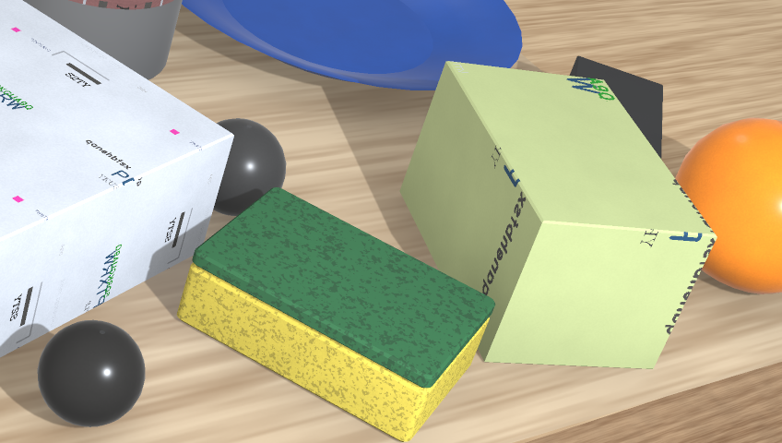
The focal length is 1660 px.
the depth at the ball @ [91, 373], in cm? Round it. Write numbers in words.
Fifty-three centimetres
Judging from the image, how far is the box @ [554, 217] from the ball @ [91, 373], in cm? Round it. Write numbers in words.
Nineteen centimetres
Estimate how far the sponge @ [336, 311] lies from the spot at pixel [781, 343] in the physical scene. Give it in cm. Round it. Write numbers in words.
Twenty-three centimetres
